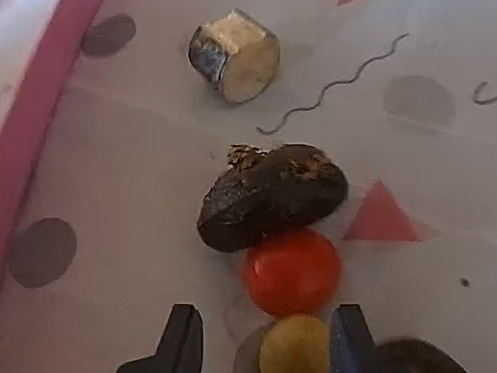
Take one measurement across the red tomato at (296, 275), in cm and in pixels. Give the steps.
True span ≈ 3.2 cm
Edges: (250, 299), (339, 255)
Span in the image = √((339 − 250)² + (299 − 255)²) = 99 px
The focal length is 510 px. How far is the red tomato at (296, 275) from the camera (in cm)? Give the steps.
Distance from the camera = focal length × true span / span in the image = 510 × 3.2 / 99 = 16.5 cm
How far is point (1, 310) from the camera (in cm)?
18.1
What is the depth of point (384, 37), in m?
0.237
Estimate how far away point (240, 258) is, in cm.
18.4
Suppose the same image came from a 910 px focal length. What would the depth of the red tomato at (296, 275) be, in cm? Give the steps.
Distance from the camera = focal length × true span / span in the image = 910 × 3.2 / 99 = 29.4 cm
